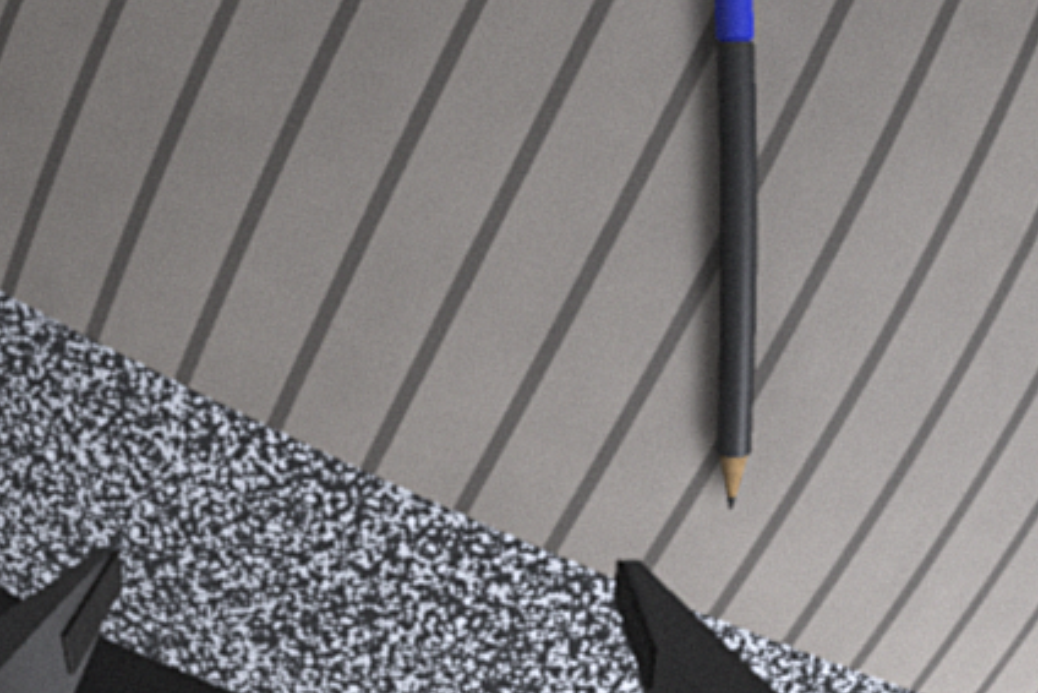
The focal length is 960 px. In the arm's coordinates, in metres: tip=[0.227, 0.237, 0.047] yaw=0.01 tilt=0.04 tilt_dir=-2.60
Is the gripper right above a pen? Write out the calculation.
Pen: pixel (735, 228)
Where the gripper would land: (405, 362)
Error right in the picture ≈ 0.085 m
Error up in the picture ≈ 0.040 m
Picture right, in the arm's axes = (cos(yaw), sin(yaw)) = (cos(0.01), sin(0.01)) = (1.000, 0.010)
Picture up, in the arm's axes = (-sin(yaw), cos(yaw)) = (-0.010, 1.000)
Move = error right × picture right + error up × picture up = 0.085 × (1.000, 0.010) + 0.040 × (-0.010, 1.000) = (0.085, 0.041) m
Goal = tip + move = (0.227, 0.237) + (0.085, 0.041) = (0.312, 0.278) m
Distance to move = √(0.085² + 0.041²) = 0.094 m
Lined up (within 0.02 m)? 0.094 ≥ 0.02, so no
